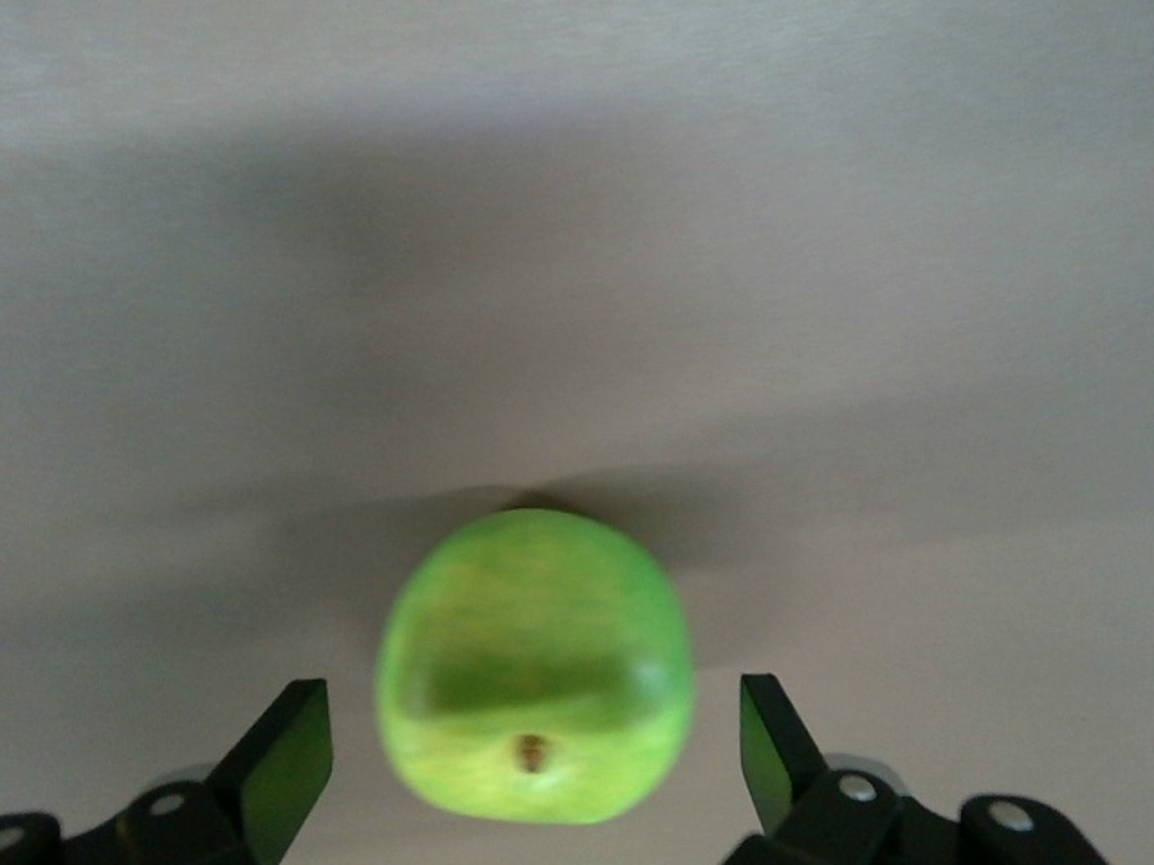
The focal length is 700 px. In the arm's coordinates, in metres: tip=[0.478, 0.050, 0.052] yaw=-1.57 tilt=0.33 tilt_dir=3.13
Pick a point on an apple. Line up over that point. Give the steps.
Apple: pixel (534, 667)
Spot straight below the gripper: (535, 689)
Offset right in the image ~ 0.001 m
Offset up in the image ~ 0.011 m
Image right, in the arm's axes = (cos(yaw), sin(yaw)) = (cos(-1.57), sin(-1.57)) = (0.001, -1.000)
Image up, in the arm's axes = (-sin(yaw), cos(yaw)) = (1.000, 0.001)
Move = offset right * image right + offset up * image up = 0.001 * (0.001, -1.000) + 0.011 * (1.000, 0.001) = (0.011, -0.001) m
Target = tip + move = (0.478, 0.050) + (0.011, -0.001) = (0.489, 0.049) m
Length of the move = sqrt(0.011**2 + (-0.001)**2) = 0.011 m
Already lined up (within 0.02 m)? 0.011 < 0.02, so yes
